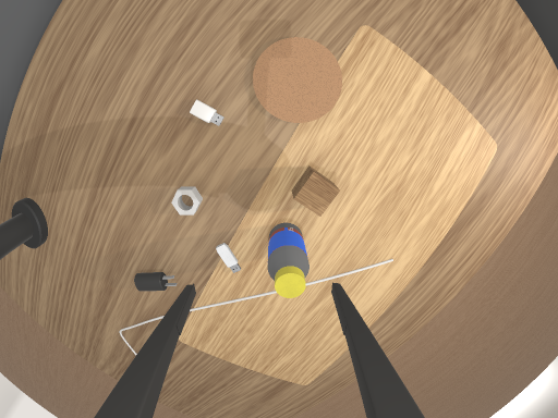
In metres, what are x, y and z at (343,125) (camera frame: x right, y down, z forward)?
(0.077, -0.099, 0.305)

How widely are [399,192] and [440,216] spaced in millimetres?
85

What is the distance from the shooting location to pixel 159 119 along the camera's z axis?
11.69 inches

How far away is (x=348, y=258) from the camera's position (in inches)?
14.34

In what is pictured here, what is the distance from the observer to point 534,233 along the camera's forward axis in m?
1.137

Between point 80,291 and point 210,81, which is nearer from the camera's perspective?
point 210,81

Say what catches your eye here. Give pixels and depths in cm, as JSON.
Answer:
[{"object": "bottle", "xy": [288, 260], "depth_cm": 26.4}, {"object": "plug", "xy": [153, 281], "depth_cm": 34.7}, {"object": "block", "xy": [315, 191], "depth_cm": 29.2}, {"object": "USB stick", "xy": [228, 257], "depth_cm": 35.1}, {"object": "nut", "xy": [182, 206], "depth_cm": 32.5}, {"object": "coaster", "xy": [298, 80], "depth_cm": 28.2}]

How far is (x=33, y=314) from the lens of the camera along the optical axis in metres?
0.415

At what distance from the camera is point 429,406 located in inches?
67.37

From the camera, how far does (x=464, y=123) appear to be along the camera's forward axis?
0.988 feet

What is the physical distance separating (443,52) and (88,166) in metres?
0.511

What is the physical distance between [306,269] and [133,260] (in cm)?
26.5

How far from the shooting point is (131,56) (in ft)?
0.876

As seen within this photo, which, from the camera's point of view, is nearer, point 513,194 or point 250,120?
point 250,120

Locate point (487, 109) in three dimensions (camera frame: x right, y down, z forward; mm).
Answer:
(307, -147, 293)

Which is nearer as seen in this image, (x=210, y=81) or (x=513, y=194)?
(x=210, y=81)

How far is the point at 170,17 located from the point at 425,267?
0.505m

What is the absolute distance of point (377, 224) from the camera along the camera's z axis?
34.8 centimetres
